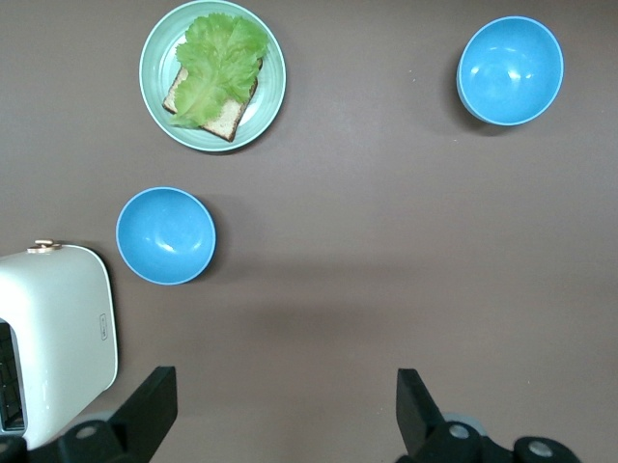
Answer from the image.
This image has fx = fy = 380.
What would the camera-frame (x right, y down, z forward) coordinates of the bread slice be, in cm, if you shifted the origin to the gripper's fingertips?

(-11.1, -21.4, 35.2)

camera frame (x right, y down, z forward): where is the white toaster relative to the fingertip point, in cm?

(-29.2, 7.4, 28.0)

